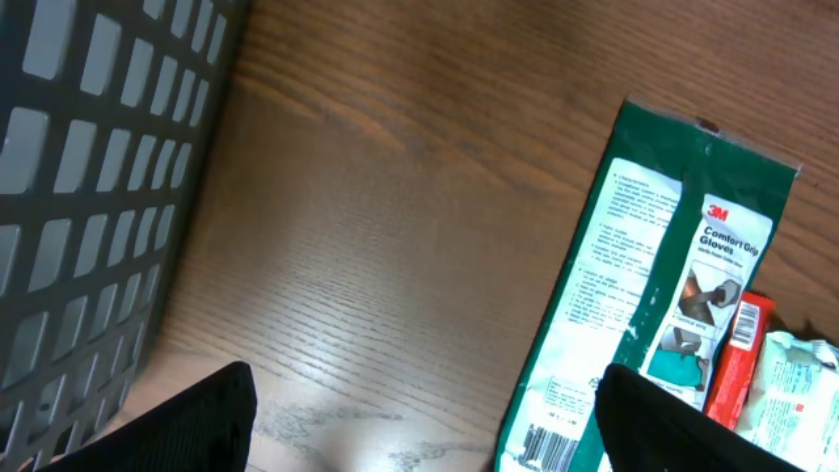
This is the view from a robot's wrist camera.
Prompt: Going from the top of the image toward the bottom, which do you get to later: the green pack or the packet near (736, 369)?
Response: The packet.

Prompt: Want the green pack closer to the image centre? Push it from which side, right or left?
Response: Right.

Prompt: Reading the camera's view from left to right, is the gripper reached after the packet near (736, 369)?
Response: No.

